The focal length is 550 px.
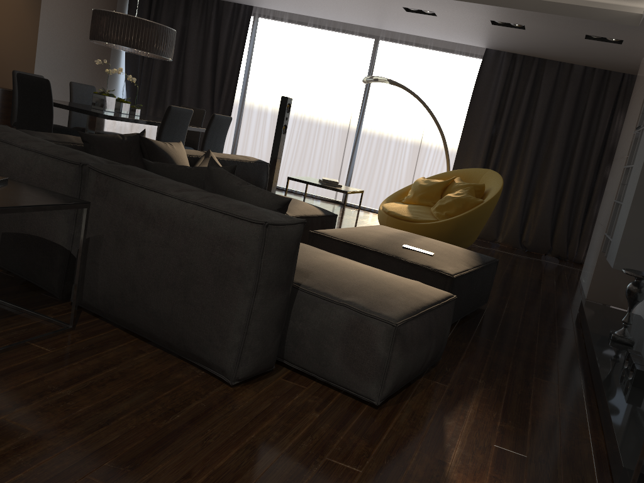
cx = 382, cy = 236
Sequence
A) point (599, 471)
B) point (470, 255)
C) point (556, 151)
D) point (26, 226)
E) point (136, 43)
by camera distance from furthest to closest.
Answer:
point (556, 151) > point (136, 43) > point (470, 255) > point (26, 226) > point (599, 471)

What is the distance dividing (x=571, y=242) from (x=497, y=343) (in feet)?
14.7

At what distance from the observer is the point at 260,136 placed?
334 inches

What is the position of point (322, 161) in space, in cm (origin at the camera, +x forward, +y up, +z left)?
(829, 112, 90)

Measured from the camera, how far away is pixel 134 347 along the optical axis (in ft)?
7.66

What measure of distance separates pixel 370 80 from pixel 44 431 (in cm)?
533

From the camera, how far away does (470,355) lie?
10.2 ft

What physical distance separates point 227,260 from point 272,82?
6.68m

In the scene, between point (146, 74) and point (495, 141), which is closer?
point (495, 141)

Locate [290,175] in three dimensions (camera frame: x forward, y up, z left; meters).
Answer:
(8.41, 0.93, 1.41)

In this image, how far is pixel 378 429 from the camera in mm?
2102

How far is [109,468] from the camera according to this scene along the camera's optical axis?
61.8 inches

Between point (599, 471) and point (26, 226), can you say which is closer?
point (599, 471)

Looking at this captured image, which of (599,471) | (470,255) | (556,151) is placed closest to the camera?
(599,471)

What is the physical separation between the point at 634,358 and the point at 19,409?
9.27 ft

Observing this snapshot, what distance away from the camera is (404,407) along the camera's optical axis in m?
2.32

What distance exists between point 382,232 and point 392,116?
4495 mm

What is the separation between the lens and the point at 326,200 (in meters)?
8.43

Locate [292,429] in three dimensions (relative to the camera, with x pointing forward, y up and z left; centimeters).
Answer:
(198, -69, 32)

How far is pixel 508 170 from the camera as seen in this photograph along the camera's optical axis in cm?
745

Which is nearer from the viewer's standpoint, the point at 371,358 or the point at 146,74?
the point at 371,358

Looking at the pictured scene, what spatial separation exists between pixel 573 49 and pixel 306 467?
19.0 ft

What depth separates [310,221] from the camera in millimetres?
4278
